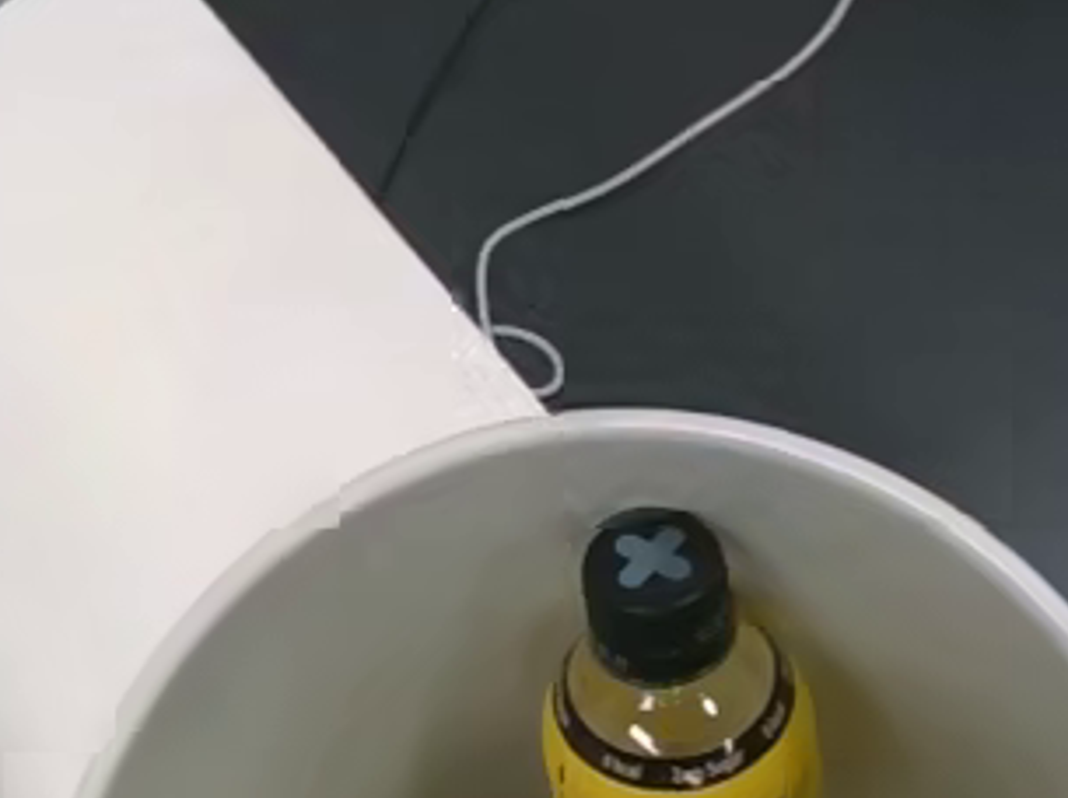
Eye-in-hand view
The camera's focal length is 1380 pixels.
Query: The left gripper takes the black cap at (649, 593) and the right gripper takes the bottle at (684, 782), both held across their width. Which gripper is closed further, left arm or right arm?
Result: Left arm.
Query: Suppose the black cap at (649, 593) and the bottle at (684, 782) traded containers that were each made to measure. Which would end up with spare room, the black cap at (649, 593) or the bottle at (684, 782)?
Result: The black cap.
